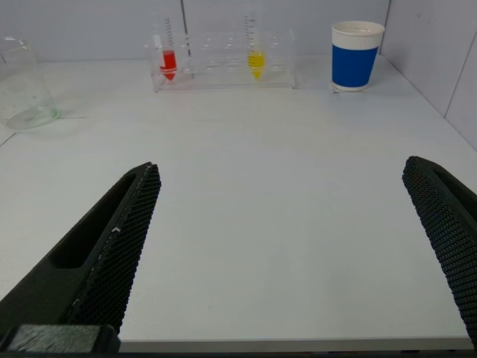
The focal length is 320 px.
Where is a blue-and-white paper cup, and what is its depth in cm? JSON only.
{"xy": [357, 35], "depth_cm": 44.8}
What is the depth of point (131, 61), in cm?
66.4
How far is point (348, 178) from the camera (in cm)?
34.0
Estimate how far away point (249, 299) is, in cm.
23.3
